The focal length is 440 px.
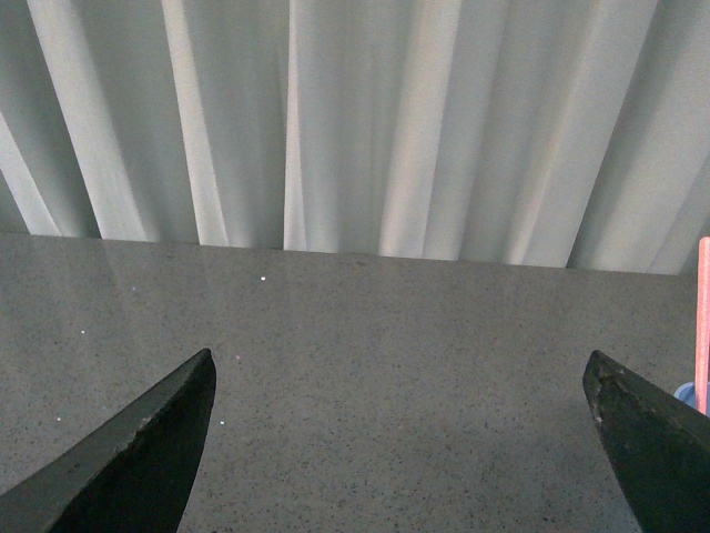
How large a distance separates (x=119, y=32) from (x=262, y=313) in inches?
15.42

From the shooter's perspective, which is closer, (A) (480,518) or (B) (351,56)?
(A) (480,518)

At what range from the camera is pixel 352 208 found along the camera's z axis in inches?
26.63

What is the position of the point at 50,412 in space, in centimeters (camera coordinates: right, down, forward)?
(-28.8, 13.2, 41.5)

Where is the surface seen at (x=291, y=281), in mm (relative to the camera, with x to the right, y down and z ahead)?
(-89, 12, 625)

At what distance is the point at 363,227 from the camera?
70.4 centimetres

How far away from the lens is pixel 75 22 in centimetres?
51.6

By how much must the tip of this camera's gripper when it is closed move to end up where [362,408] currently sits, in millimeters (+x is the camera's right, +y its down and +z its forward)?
(-1, 111, 333)

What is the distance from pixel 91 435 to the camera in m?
0.070

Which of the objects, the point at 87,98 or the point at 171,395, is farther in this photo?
the point at 87,98

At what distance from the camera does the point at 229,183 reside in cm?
62.8

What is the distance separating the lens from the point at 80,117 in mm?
582

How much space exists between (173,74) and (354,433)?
19.08 inches

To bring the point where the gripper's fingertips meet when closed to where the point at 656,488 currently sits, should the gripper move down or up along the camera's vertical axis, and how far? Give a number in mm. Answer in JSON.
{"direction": "down", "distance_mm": 17}

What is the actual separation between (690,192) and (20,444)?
0.813 metres

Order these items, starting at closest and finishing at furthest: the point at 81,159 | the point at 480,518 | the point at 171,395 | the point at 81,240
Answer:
the point at 171,395, the point at 480,518, the point at 81,159, the point at 81,240

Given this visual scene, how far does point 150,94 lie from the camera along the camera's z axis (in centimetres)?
59.2

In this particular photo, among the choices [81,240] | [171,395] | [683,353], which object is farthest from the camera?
[81,240]

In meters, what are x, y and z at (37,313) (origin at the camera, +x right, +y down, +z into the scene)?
(-0.393, 0.050, 0.543)

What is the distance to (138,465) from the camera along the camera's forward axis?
69mm

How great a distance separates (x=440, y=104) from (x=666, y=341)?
400mm

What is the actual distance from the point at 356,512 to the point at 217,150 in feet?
1.534

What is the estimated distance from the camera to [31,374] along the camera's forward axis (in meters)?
0.455

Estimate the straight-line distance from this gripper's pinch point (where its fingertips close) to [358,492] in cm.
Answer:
30.1

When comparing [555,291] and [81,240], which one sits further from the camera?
[81,240]

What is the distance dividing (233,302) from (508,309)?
36.1 cm

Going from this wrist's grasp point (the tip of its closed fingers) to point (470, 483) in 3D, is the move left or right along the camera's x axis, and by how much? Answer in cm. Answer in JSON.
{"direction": "right", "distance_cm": 8.8}
